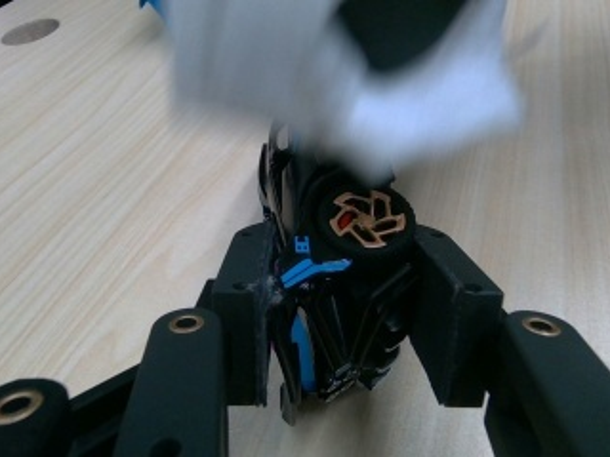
The spot at (170, 309) is at a depth of one hundred fifty-nine millimetres.
The toy car at (345, 286) is at a depth of eighty-two millimetres.
The spot at (172, 225) is at a depth of one hundred eighty-seven millimetres.
The spot at (418, 178) is at a depth of one hundred ninety millimetres.
The spot at (254, 299) is at a depth of seventy-two millimetres.
The spot at (584, 136) is at a depth of one hundred ninety-six millimetres.
